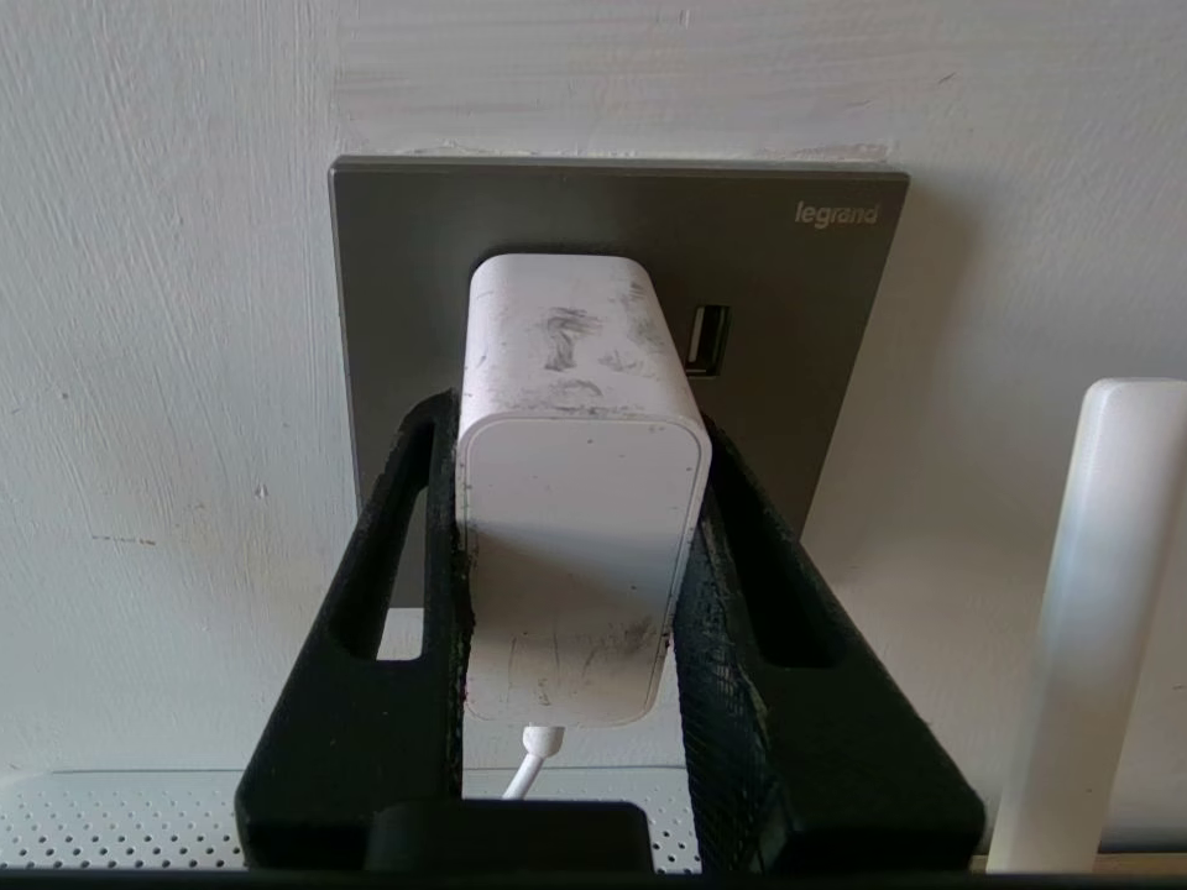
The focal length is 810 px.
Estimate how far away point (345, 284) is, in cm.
13.1
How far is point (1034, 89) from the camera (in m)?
0.13
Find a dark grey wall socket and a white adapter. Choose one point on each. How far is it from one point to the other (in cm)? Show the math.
Dark grey wall socket: pixel (754, 239), depth ≈ 13.0 cm
White adapter: pixel (584, 449), depth ≈ 9.5 cm
Difference in the image plane ≈ 4.7 cm
Depth difference = 13.0 − 9.5 = 3.5 cm
Straight-line distance = √(difference in the image plane² + depth difference²) = √(4.7² + 3.5²) = 5.9 cm
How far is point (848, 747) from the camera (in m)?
0.07
